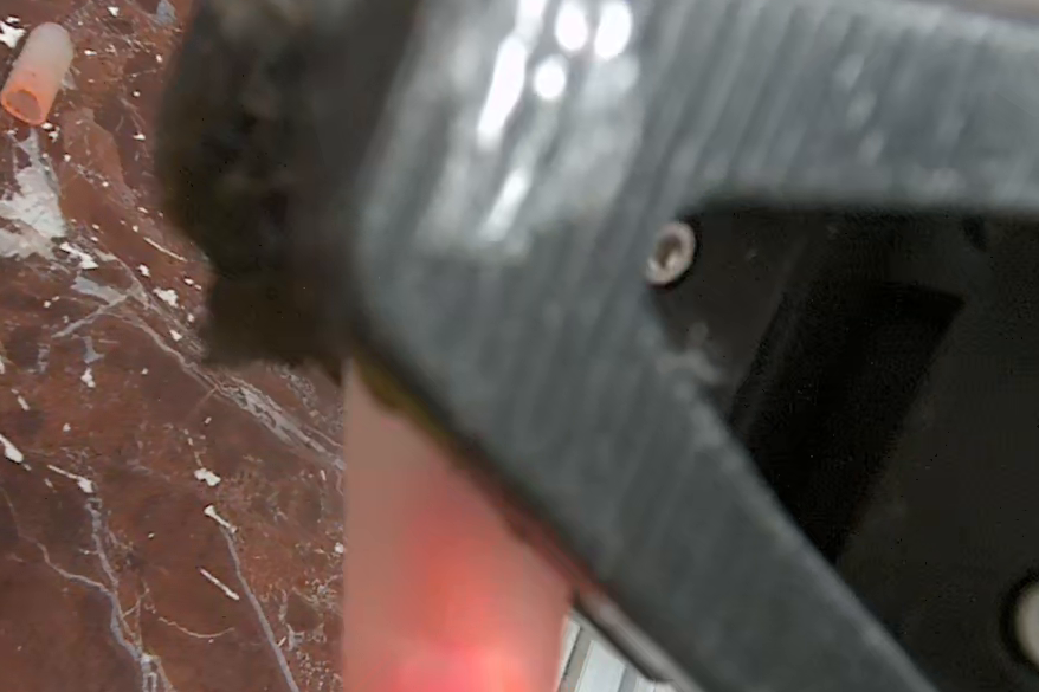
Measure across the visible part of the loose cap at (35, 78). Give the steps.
Real span ~ 4.0 cm
Edges: (17, 122), (59, 24)
Apparent span = sqrt((59 - 17)**2 + (122 - 24)**2) = 107 px
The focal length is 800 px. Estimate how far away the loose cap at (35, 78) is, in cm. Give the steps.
Distance = focal length * real span / apparent span = 800 * 4.0 / 107 = 29.9 cm
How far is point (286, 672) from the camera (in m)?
0.267
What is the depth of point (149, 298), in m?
0.292
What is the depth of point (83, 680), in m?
0.227
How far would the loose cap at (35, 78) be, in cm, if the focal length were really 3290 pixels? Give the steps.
Distance = focal length * real span / apparent span = 3290 * 4.0 / 107 = 123.0 cm
